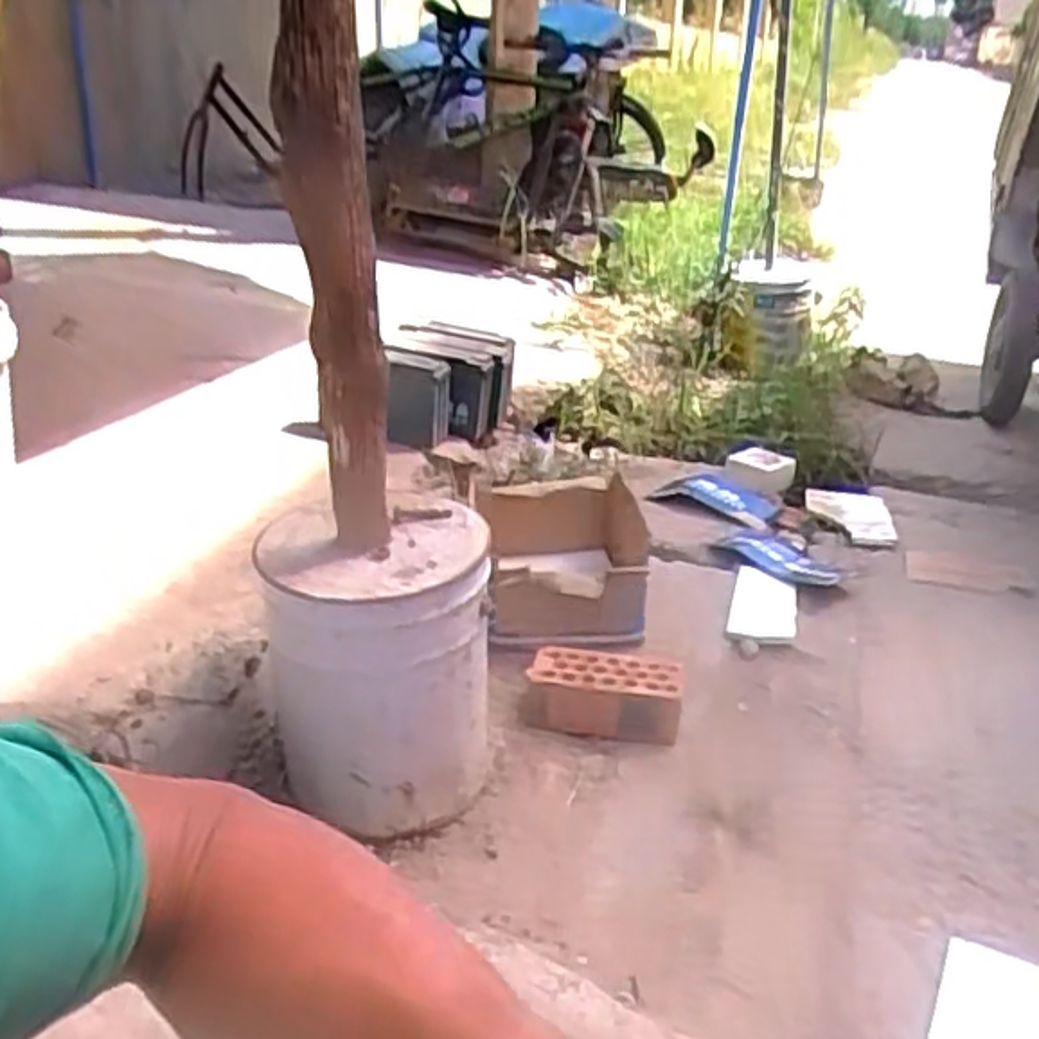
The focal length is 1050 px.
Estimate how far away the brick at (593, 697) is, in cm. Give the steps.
Edge pixels: (524, 688), (682, 704)
Physical span ~ 25.2 cm
Apparent span = sqrt((682 - 524)**2 + (704 - 688)**2) = 159 px
Distance from the camera = focal length * physical span / apparent span = 1050 * 25.2 / 159 = 166.4 cm
